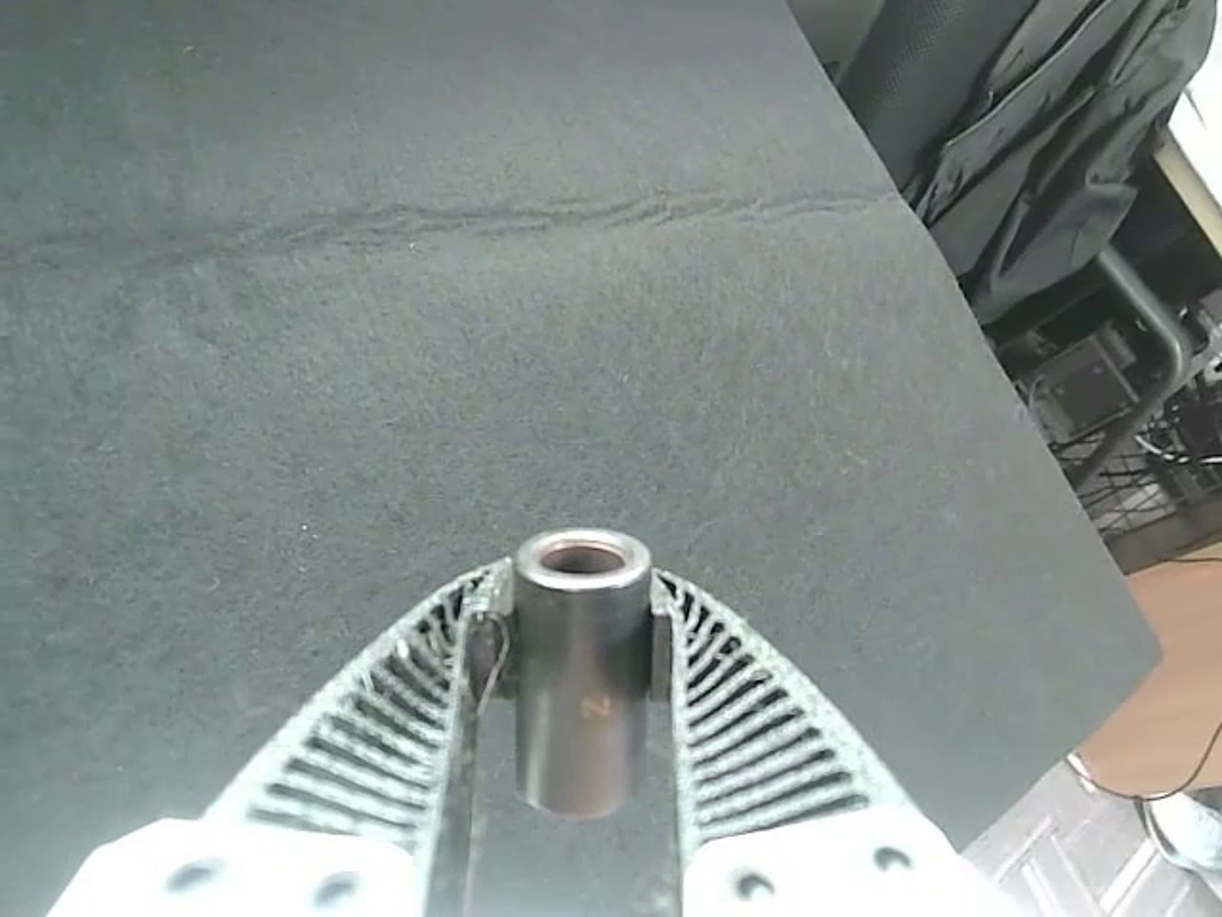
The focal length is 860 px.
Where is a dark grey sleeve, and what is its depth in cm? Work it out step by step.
Location: (579, 667)
Edge pixels: (578, 528), (578, 816)
Apparent span = 816 - 528 = 288 px
Real span ≈ 4.4 cm
Depth = focal length * real span / apparent span = 860 * 4.4 / 288 = 13.1 cm
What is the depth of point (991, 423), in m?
0.48
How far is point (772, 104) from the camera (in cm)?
50.7
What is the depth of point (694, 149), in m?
0.45
